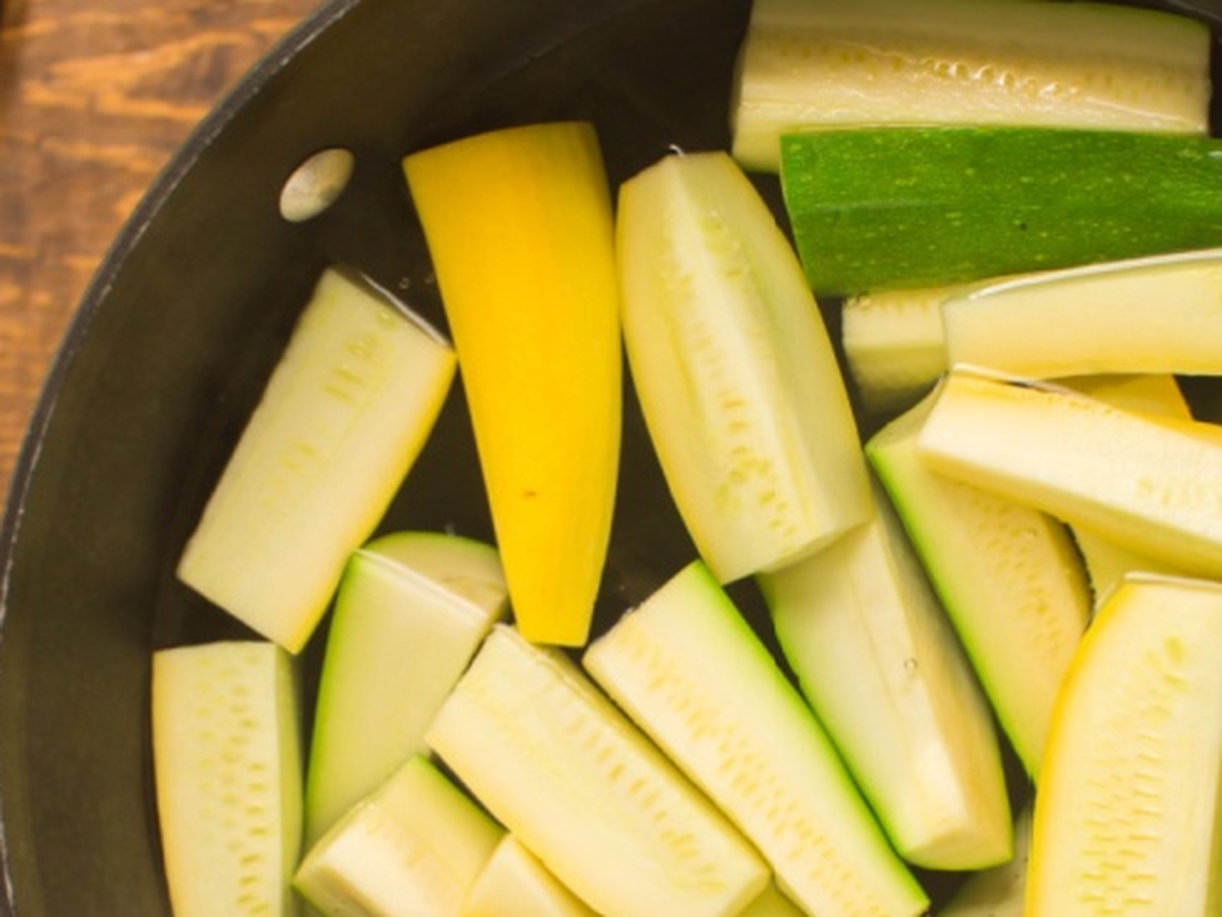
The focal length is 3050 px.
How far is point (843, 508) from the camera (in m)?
0.515
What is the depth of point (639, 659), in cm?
51.6
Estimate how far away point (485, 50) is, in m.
0.526
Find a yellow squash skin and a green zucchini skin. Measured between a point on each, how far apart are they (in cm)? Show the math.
Yellow squash skin: pixel (532, 351), depth: about 52.0 cm
Green zucchini skin: pixel (999, 202), depth: about 51.0 cm
Difference in the image plane: about 8.2 cm
Depth difference = 52.0 - 51.0 = 1.0 cm
Distance = sqrt(difference in the image plane^2 + depth difference^2) = sqrt(8.2^2 + 1.0^2) = 8.3 cm
